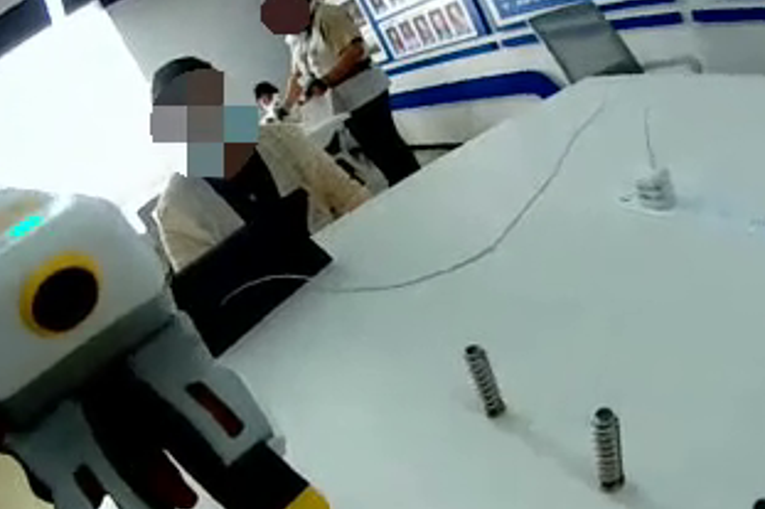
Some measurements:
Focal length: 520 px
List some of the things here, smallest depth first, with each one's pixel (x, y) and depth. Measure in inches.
metal cylinder: [608, 443], 9.6 in
metal cylinder: [478, 362], 13.2 in
black laptop: [244, 279], 26.6 in
gray chair: [581, 40], 65.0 in

